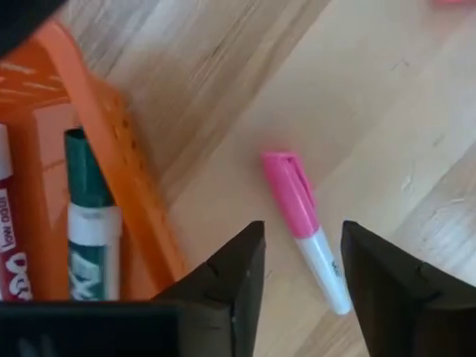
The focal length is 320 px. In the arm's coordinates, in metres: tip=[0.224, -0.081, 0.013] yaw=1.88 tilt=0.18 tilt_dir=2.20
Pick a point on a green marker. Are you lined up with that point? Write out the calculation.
Green marker: pixel (93, 211)
Going straight down, the gripper lands at: (292, 215)
Offset right in the image ≈ -0.069 m
Offset up in the image ≈ 0.011 m
Image right, in the arm's axes = (cos(yaw), sin(yaw)) = (cos(1.88), sin(1.88)) = (-0.304, 0.953)
Image up, in the arm's axes = (-sin(yaw), cos(yaw)) = (-0.953, -0.304)
Move = offset right · image right + offset up · image up = -0.069 · (-0.304, 0.953) + 0.011 · (-0.953, -0.304) = (0.010, -0.069) m
New position = tip + move = (0.224, -0.081) + (0.010, -0.069) = (0.234, -0.150) m
Length of the move = √(0.010² + (-0.069)²) = 0.070 m
Lined up (within 0.02 m)? 0.070 ≥ 0.02, so no
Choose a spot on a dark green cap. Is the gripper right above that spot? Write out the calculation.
Dark green cap: pixel (89, 191)
Going straight down, the gripper lands at: (292, 215)
Offset right in the image ≈ -0.069 m
Offset up in the image ≈ 0.017 m
Image right, in the arm's axes = (cos(yaw), sin(yaw)) = (cos(1.88), sin(1.88)) = (-0.304, 0.953)
Image up, in the arm's axes = (-sin(yaw), cos(yaw)) = (-0.953, -0.304)
Move = offset right · image right + offset up · image up = -0.069 · (-0.304, 0.953) + 0.017 · (-0.953, -0.304) = (0.005, -0.071) m
New position = tip + move = (0.224, -0.081) + (0.005, -0.071) = (0.229, -0.152) m
Length of the move = √(0.005² + (-0.071)²) = 0.071 m
Lined up (within 0.02 m)? 0.071 ≥ 0.02, so no
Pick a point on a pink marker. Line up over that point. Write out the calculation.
Pink marker: pixel (288, 179)
Going straight down, the gripper lands at: (292, 215)
Offset right in the image ≈ -0.001 m
Offset up in the image ≈ 0.015 m
Image right, in the arm's axes = (cos(yaw), sin(yaw)) = (cos(1.88), sin(1.88)) = (-0.304, 0.953)
Image up, in the arm's axes = (-sin(yaw), cos(yaw)) = (-0.953, -0.304)
Move = offset right · image right + offset up · image up = -0.001 · (-0.304, 0.953) + 0.015 · (-0.953, -0.304) = (-0.014, -0.006) m
New position = tip + move = (0.224, -0.081) + (-0.014, -0.006) = (0.210, -0.087) m
Length of the move = √((-0.014)² + (-0.006)²) = 0.015 m
Lined up before moving (within 0.02 m)? 0.015 < 0.02, so yes
